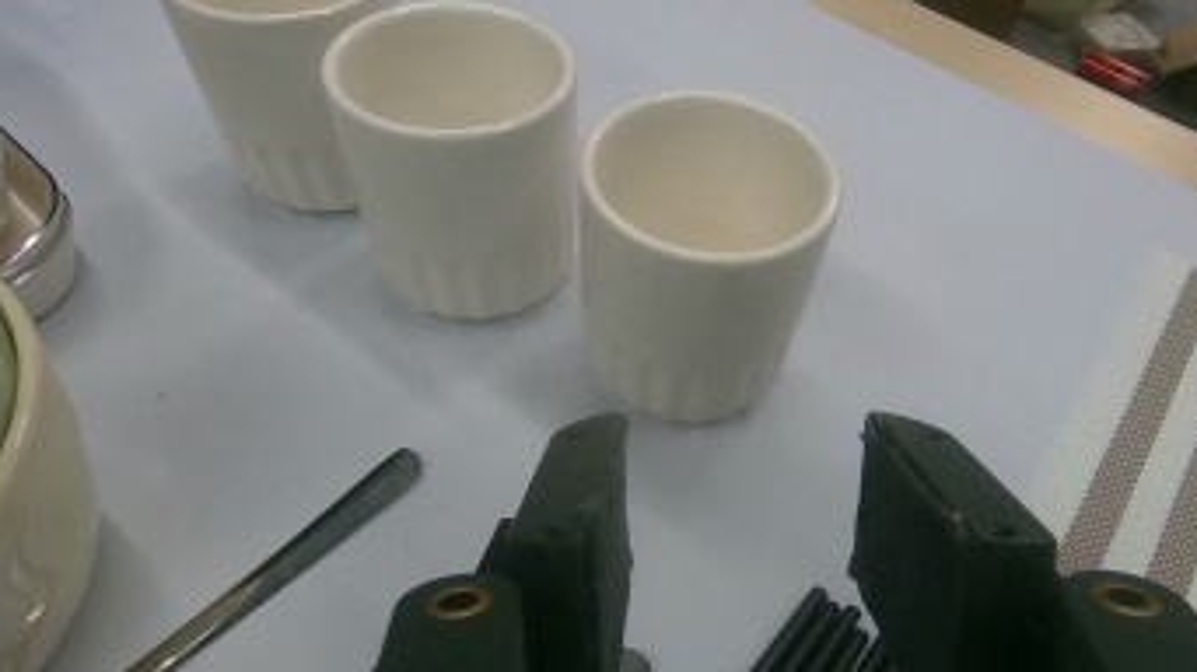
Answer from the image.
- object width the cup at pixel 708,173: 56 millimetres
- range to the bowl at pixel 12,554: 129 millimetres
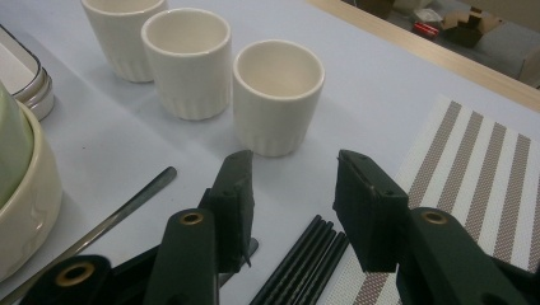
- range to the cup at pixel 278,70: 215 millimetres
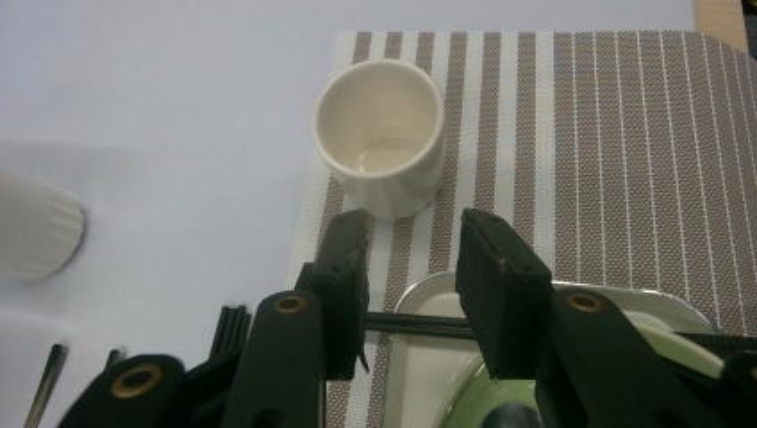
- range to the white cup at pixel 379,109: 223 millimetres
